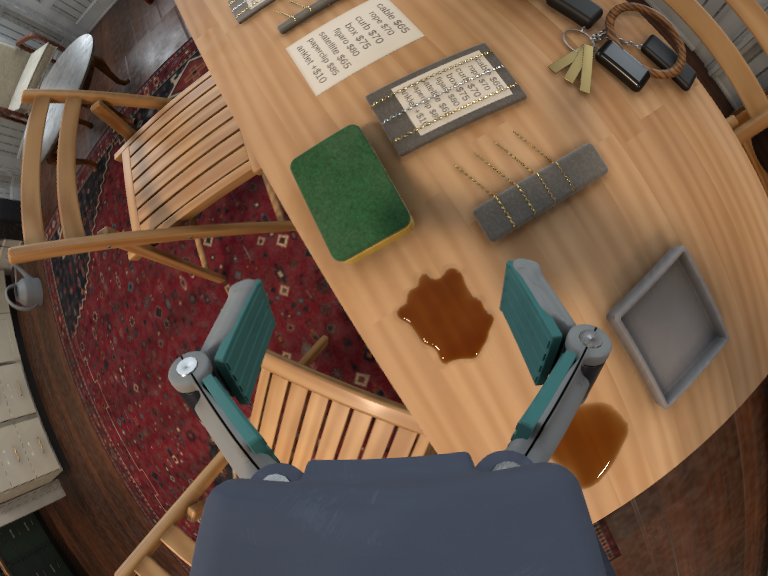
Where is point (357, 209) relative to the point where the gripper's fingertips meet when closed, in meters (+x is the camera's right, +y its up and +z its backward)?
(-0.020, 0.059, -0.108)

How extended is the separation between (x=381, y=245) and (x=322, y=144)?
9.3 cm

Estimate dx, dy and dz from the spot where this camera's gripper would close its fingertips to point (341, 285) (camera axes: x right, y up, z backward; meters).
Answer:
(-0.035, 0.004, -0.145)

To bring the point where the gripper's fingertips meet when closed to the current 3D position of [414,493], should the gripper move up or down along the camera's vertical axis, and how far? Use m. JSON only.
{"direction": "down", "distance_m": 0.032}

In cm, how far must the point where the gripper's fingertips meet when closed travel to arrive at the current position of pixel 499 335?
15.4

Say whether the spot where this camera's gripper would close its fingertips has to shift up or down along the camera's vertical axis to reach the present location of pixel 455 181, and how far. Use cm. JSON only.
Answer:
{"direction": "up", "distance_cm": 8.7}

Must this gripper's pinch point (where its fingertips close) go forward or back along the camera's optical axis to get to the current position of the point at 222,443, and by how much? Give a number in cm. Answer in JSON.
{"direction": "back", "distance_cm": 5.7}

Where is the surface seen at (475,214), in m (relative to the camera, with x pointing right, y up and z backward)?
(0.070, 0.056, -0.252)

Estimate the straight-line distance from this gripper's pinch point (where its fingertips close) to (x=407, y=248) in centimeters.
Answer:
13.9

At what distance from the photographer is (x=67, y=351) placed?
1.44 m

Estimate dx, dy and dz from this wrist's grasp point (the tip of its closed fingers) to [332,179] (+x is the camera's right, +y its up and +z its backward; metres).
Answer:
(-0.039, 0.084, -0.112)

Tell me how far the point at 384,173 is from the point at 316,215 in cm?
6.0

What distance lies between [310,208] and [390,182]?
6.4cm

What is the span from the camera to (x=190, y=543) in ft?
1.41

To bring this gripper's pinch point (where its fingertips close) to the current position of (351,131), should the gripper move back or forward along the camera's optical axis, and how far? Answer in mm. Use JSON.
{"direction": "forward", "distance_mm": 109}

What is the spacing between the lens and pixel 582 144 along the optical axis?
23.9 centimetres

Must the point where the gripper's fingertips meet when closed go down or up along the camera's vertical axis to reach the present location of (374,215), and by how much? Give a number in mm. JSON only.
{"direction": "up", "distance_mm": 54}

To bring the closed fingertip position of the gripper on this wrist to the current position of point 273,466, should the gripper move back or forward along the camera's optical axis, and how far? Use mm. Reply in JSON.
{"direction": "back", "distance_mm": 70}

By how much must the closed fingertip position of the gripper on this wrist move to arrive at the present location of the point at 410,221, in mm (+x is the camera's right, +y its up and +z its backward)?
(19, 50, -110)

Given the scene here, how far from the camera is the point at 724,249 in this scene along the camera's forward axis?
0.21m
